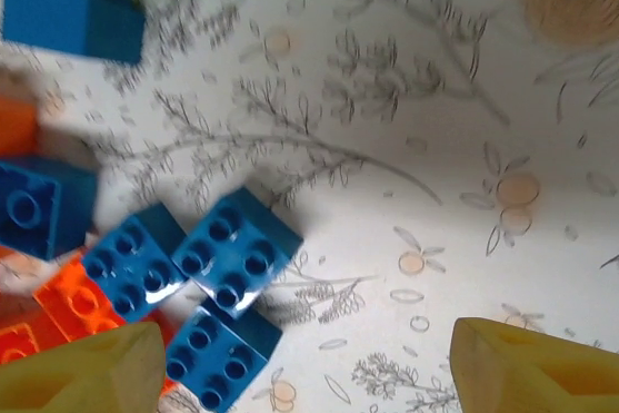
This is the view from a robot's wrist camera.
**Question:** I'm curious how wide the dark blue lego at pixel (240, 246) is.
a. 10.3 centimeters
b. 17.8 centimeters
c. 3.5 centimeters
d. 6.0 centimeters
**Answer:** c.

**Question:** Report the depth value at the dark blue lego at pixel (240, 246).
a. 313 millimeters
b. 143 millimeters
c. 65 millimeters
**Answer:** b.

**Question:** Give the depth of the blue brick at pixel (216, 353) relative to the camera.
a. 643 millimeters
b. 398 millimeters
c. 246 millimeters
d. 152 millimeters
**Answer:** d.

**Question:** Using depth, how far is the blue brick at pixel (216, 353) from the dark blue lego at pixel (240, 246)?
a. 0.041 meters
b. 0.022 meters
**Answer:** a.

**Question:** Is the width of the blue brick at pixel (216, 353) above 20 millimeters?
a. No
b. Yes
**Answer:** b.

